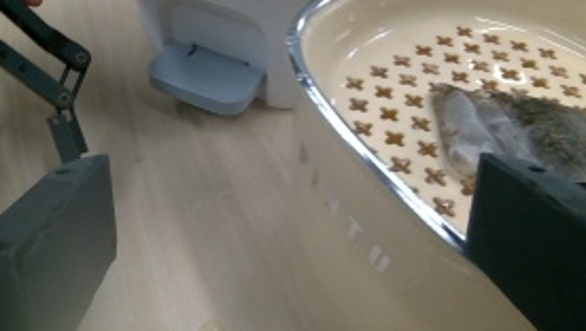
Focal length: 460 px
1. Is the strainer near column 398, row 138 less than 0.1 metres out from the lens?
No.
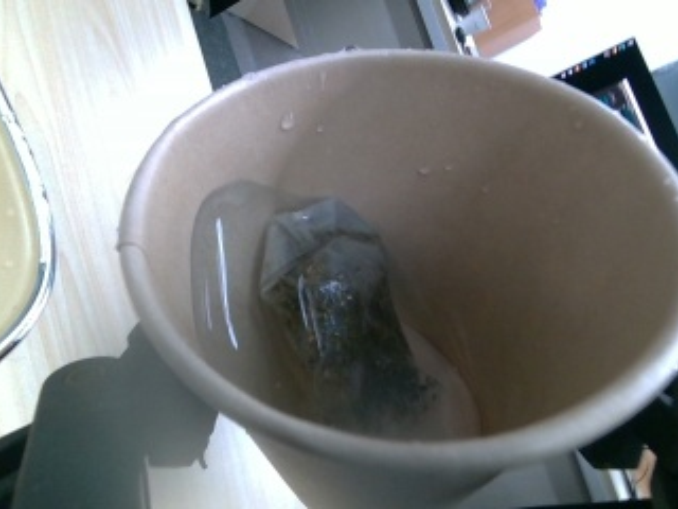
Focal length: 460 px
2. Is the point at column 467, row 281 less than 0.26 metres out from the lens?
Yes.
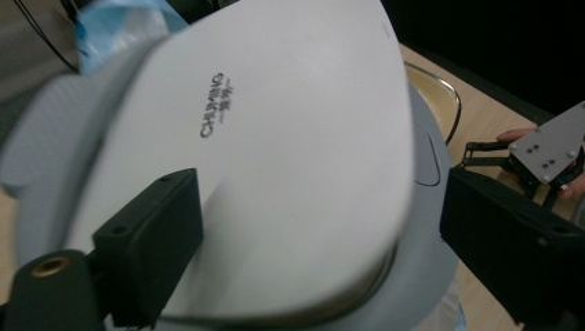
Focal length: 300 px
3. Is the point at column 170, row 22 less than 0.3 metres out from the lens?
Yes.
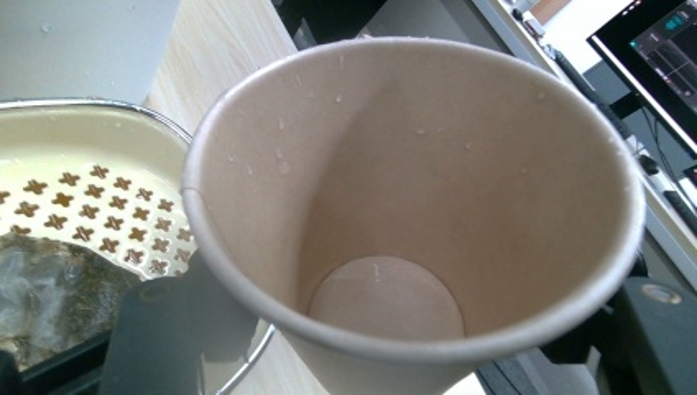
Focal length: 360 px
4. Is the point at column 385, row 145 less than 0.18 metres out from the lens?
Yes.
